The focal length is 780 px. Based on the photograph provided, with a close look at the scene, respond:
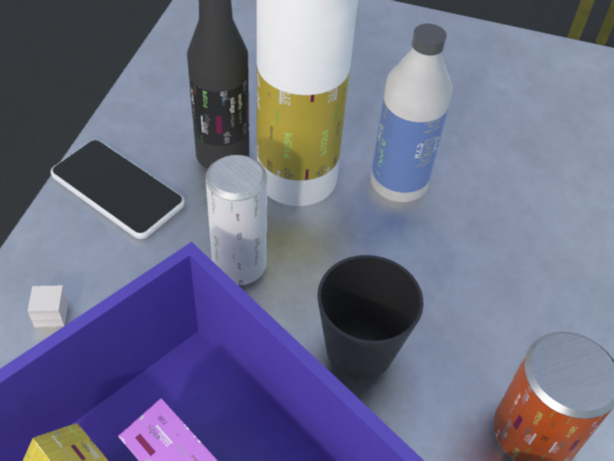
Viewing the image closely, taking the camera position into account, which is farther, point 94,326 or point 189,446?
point 94,326

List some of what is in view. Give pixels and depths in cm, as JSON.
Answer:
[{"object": "cup", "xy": [367, 313], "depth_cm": 72.7}, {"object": "can", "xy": [556, 399], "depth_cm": 57.5}, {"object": "bottle", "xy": [412, 118], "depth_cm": 74.3}, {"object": "cube", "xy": [47, 306], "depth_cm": 70.1}]

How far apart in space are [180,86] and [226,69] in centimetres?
20.7

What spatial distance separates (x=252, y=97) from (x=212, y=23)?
0.22m

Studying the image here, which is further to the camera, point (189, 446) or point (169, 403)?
point (169, 403)

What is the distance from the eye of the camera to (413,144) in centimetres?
76.8

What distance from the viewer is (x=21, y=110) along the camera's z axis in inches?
76.04

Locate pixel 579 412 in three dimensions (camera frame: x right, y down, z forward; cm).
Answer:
(20.1, 13.3, 57.1)

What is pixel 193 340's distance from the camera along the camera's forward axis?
28.10 inches

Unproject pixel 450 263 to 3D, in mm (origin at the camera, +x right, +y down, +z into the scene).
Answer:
(146, 33, 788)

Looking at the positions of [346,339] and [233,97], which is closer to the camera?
[346,339]

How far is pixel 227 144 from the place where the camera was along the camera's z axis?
819 mm

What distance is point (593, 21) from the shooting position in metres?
2.28

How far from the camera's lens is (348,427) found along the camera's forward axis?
1.878 ft

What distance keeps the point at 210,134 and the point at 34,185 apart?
110.3 centimetres

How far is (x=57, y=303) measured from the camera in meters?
0.70

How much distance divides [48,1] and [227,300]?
1868 millimetres

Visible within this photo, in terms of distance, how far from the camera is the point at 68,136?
74.12 inches
